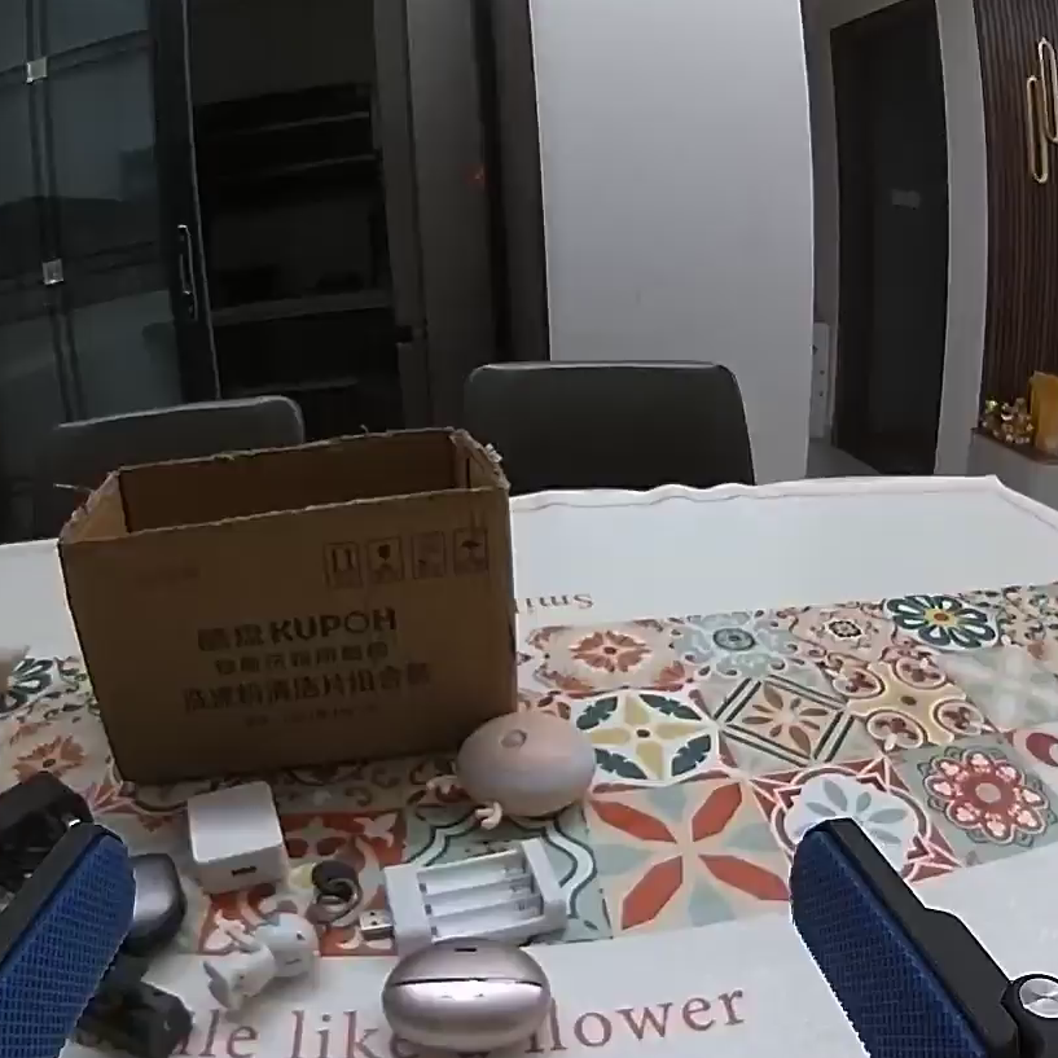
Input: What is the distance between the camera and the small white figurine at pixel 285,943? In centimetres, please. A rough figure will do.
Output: 30 centimetres.
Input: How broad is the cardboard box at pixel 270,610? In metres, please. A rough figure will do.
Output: 0.22 metres.
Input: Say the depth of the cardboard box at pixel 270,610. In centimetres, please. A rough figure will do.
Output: 39 centimetres.
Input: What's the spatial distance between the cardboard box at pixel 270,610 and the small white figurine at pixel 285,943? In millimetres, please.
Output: 163 millimetres.
